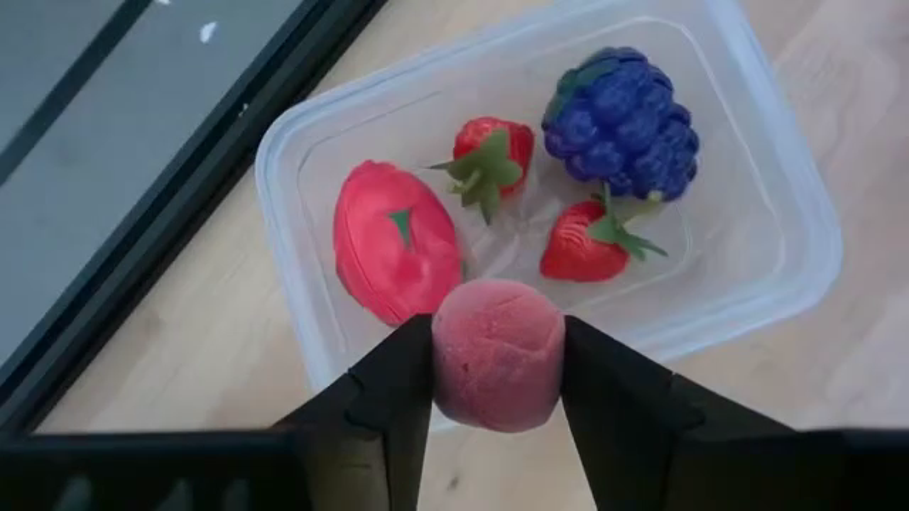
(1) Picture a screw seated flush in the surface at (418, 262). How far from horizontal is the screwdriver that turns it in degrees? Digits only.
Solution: 65
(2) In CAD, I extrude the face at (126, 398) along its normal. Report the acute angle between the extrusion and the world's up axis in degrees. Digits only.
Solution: 0
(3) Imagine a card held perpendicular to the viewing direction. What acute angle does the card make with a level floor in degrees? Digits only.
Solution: 10
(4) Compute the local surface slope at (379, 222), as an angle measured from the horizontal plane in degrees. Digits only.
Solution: 5
